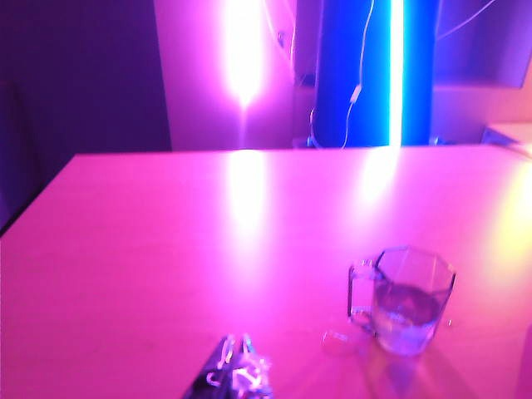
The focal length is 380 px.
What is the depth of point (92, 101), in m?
1.90
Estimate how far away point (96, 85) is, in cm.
185.8
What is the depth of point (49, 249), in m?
0.60
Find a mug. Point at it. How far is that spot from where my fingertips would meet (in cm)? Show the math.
Where the fingertips would meet: pixel (236, 351), depth ~ 9.5 cm
Mug: pixel (412, 278), depth ~ 44.3 cm
Forward = object depth - fingertip depth = 44.3 - 9.5 = 34.8 cm
Right of the fingertips ~ 17.3 cm
Down from the fingertips ~ 5.4 cm
Distance = sqrt(forward**2 + right**2 + down**2) = sqrt(34.8**2 + 17.3**2 + 5.4**2) = 39.2 cm
